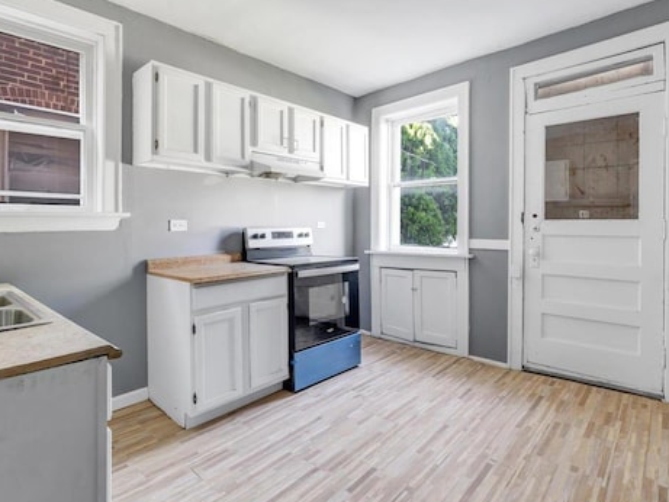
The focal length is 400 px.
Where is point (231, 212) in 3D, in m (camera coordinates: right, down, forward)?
(-0.87, -0.33, 3.22)

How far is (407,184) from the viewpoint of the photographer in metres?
4.25

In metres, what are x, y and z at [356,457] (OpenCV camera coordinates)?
(0.10, 1.07, 2.15)

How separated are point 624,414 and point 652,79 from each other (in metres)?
2.24

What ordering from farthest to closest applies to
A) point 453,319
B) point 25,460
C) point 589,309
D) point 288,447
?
point 453,319, point 589,309, point 288,447, point 25,460

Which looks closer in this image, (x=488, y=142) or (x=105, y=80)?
(x=105, y=80)

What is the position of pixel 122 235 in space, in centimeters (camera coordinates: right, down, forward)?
(-144, -11, 257)

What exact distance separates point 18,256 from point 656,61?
4.26 meters

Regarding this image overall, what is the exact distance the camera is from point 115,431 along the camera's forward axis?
7.55 ft

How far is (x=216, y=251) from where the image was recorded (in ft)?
10.3

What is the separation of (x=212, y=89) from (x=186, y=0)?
58 cm

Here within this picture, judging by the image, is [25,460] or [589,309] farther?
[589,309]

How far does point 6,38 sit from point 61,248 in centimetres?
130

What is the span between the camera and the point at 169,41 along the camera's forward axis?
9.03 ft

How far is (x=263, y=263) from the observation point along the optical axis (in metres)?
3.12

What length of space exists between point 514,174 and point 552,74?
813mm

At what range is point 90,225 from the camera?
2.40 meters

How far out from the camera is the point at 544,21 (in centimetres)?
294

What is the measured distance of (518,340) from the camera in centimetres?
344

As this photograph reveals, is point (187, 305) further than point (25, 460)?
Yes

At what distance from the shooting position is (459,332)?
373cm

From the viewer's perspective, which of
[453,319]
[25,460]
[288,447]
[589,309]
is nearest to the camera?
[25,460]

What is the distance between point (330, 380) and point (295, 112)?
2188 mm
